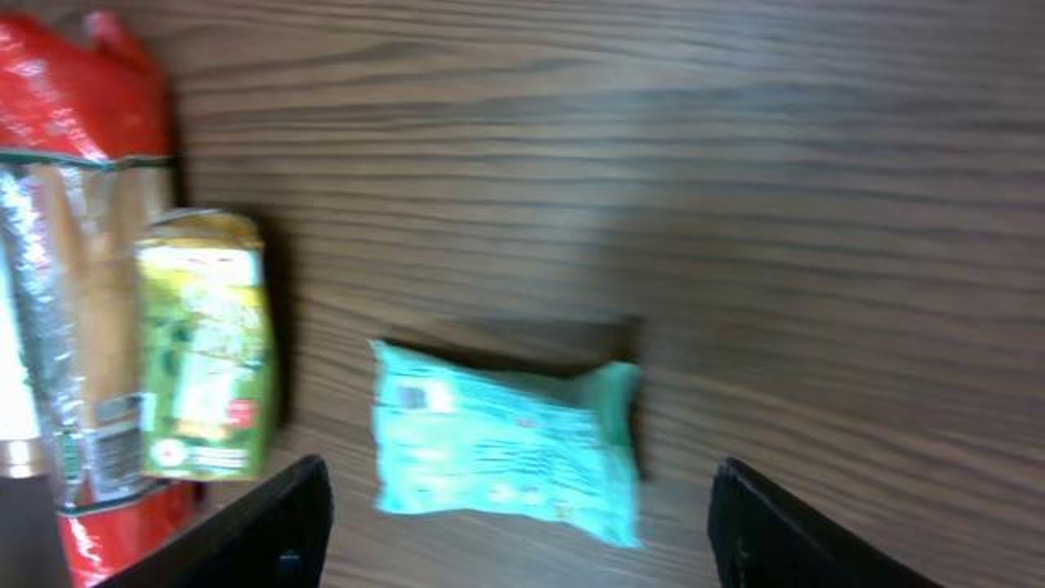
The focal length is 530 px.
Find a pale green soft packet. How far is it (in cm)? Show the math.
Position in the image: (502, 441)
Edge pixels: (374, 433), (631, 455)
Size in the image = sqrt((631 - 374)^2 + (455 - 433)^2) = 258 px
Physical size ≈ 12.2 cm
Distance from the camera = focal length * physical size / size in the image = 530 * 12.2 / 258 = 25.1 cm
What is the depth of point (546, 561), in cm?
27.3
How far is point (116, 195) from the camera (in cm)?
24.4
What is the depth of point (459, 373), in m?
0.233
